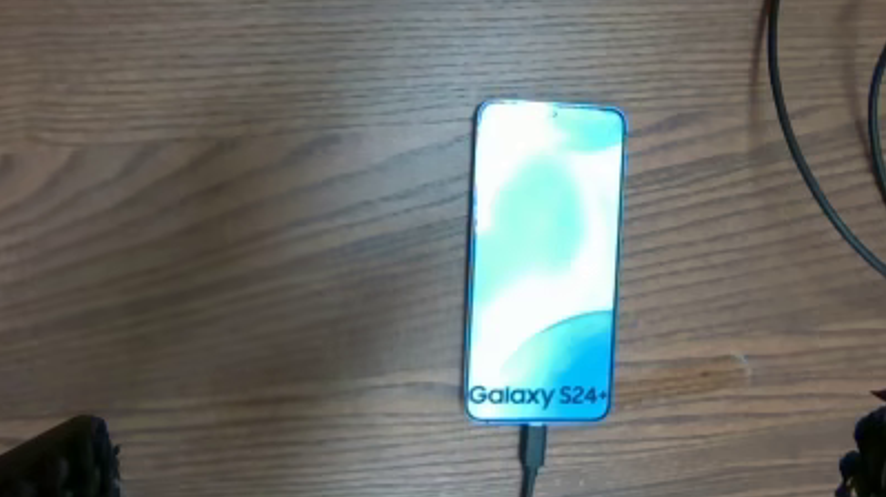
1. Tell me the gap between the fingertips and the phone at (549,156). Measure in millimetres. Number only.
267
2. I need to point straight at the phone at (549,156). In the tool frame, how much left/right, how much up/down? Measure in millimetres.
41 right, 64 down
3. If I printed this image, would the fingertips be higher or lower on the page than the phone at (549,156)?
lower
